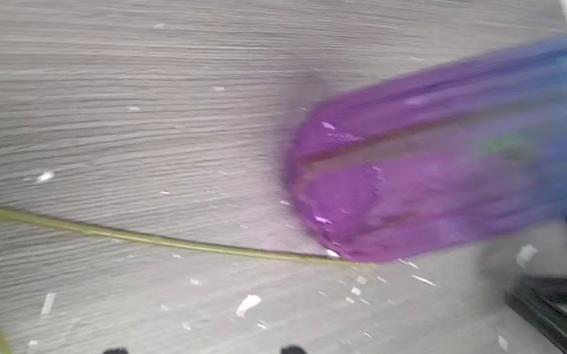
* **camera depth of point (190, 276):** 0.231 m
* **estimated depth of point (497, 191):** 0.216 m
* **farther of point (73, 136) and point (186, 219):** Point (186, 219)
